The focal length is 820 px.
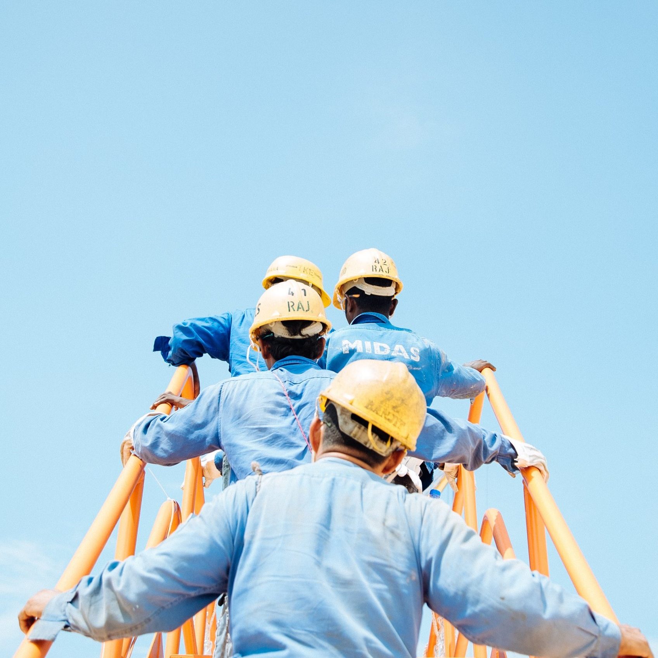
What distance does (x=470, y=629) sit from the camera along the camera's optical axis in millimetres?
2158

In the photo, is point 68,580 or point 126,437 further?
point 126,437

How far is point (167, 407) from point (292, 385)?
49.7 inches

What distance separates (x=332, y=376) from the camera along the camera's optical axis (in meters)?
3.64

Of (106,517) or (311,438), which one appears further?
(106,517)

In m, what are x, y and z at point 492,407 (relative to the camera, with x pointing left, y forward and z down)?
(-1.01, 5.08, 0.48)

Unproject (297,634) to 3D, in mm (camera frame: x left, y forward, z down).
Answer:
(77, 2029, 753)

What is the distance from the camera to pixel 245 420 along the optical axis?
340 cm

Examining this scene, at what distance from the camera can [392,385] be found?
243 centimetres

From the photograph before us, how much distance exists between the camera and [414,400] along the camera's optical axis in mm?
2480

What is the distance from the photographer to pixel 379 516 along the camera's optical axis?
2213mm

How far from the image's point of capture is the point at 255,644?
81.5 inches

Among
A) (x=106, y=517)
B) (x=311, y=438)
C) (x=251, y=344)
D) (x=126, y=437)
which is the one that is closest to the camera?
(x=311, y=438)

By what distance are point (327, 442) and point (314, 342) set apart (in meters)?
1.60

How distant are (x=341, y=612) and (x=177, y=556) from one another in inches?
17.8

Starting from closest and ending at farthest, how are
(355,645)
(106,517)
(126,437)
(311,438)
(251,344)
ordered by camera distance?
(355,645), (311,438), (106,517), (126,437), (251,344)

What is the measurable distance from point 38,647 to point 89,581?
32 centimetres

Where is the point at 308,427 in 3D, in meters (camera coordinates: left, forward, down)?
(0.08, 3.36, 0.40)

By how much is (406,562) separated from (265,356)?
1985mm

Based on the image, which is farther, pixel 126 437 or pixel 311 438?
pixel 126 437

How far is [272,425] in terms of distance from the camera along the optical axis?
3354mm

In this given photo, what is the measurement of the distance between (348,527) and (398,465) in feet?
1.32

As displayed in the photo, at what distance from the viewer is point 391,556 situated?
7.08ft
